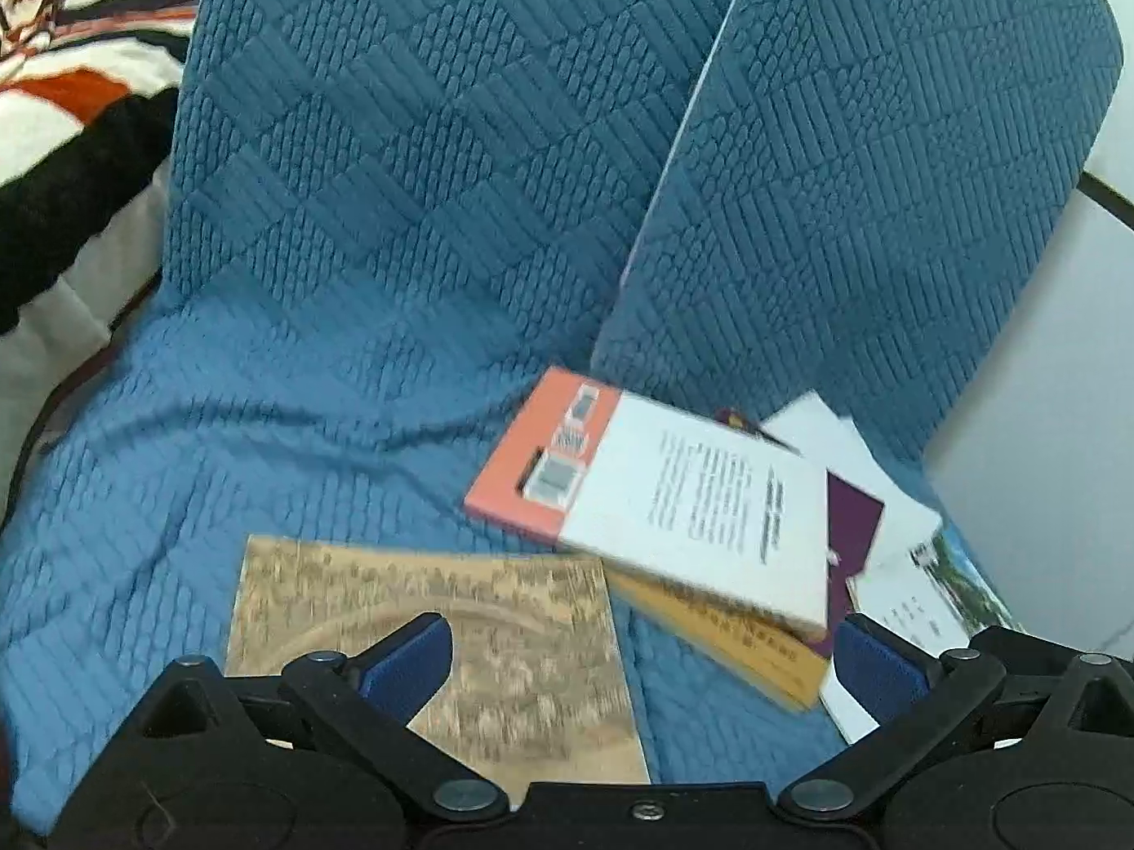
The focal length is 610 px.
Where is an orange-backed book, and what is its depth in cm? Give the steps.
Pixel: (633, 481)
Endpoints: (504, 436), (827, 552)
Span in pixels = √((827 - 504)² + (552 - 436)²) = 343 px
Real span ≈ 21.6 cm
Depth = focal length · real span / span in pixels = 610 · 21.6 / 343 = 38.4 cm
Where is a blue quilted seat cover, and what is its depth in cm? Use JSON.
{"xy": [420, 157], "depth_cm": 35.5}
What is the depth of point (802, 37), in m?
0.303
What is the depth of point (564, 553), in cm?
33.7
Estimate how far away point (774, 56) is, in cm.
30.5
